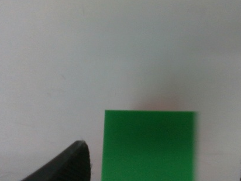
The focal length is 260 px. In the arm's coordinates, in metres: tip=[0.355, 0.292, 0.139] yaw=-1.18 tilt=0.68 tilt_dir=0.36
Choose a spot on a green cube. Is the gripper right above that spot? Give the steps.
Green cube: at (148, 152)
Going straight down, the gripper lands at: (161, 165)
Offset right in the image ≈ -0.007 m
Offset up in the image ≈ 0.007 m
Image right, in the arm's axes = (cos(yaw), sin(yaw)) = (cos(-1.18), sin(-1.18)) = (0.381, -0.925)
Image up, in the arm's axes = (-sin(yaw), cos(yaw)) = (0.925, 0.381)
Move = offset right × image right + offset up × image up = -0.007 × (0.381, -0.925) + 0.007 × (0.925, 0.381) = (0.004, 0.009) m
Target = tip + move = (0.355, 0.292) + (0.004, 0.009) = (0.359, 0.301) m
Length of the move = √(0.004² + 0.009²) = 0.010 m
Lined up (within 0.02 m)? 0.010 < 0.02, so yes
